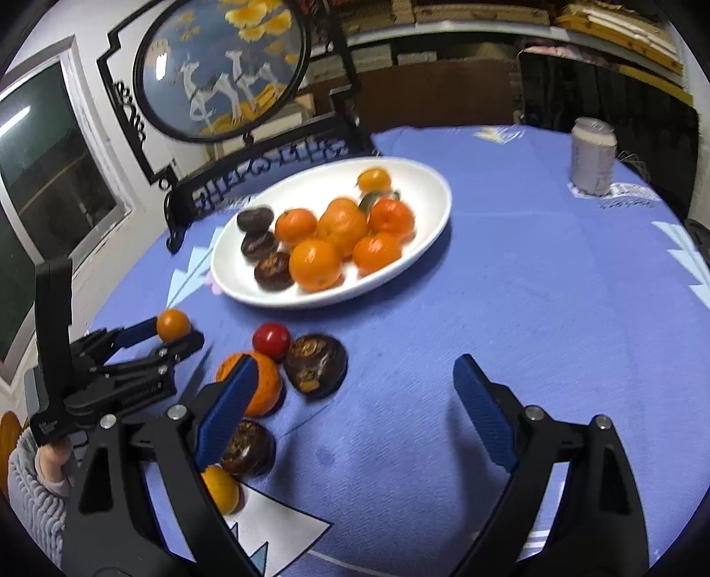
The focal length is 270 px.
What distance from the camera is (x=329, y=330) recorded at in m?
0.202

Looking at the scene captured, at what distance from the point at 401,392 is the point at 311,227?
175 mm

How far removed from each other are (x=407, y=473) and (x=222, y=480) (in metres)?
0.107

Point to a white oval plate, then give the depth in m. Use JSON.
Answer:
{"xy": [426, 178], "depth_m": 0.275}

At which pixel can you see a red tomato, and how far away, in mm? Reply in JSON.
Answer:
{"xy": [271, 338], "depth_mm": 179}

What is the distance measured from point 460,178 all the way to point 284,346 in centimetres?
29.5

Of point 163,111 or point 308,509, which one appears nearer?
point 308,509

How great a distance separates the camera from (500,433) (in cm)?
6.8

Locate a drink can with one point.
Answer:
(592, 156)

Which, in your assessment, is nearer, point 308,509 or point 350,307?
point 308,509

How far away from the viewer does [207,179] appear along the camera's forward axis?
0.403m

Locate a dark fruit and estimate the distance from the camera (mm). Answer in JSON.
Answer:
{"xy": [316, 364], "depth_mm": 159}

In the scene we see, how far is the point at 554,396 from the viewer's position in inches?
4.71

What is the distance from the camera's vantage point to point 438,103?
85.3 cm

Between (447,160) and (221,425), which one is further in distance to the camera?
(447,160)

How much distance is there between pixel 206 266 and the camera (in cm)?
32.0

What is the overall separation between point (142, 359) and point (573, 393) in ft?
0.919

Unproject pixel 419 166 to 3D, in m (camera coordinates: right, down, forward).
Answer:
(0.074, -0.133, 0.289)

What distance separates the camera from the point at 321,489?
12.0cm

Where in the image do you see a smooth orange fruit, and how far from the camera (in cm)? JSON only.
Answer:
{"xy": [173, 325], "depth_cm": 21.2}

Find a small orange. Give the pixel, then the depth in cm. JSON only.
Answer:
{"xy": [220, 488], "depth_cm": 10.9}

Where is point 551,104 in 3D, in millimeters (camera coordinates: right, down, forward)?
(746, -674, 666)

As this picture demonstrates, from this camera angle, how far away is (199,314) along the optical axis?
0.255 m
